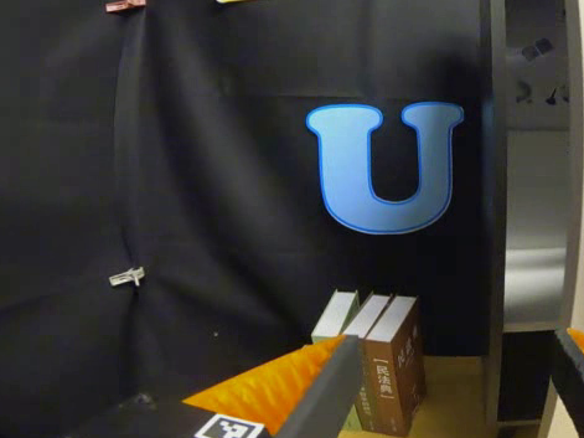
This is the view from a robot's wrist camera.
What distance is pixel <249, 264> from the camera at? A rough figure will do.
94 cm
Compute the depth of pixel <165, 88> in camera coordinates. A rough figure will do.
85 cm
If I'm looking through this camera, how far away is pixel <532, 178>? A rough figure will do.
60 cm
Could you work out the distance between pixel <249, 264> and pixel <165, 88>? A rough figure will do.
49 cm
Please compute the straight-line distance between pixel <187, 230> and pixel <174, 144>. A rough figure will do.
22 cm
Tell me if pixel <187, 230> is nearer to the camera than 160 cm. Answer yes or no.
yes
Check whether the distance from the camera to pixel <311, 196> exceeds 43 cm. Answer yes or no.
yes
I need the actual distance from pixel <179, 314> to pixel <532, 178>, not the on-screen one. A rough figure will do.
90 cm
